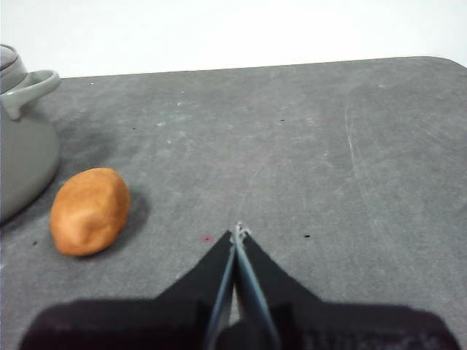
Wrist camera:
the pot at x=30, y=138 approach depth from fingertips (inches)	7.9
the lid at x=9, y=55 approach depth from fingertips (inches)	9.3
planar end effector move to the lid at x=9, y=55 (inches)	left by 9.1, up by 2.5
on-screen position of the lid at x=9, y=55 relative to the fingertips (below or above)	above
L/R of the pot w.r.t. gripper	left
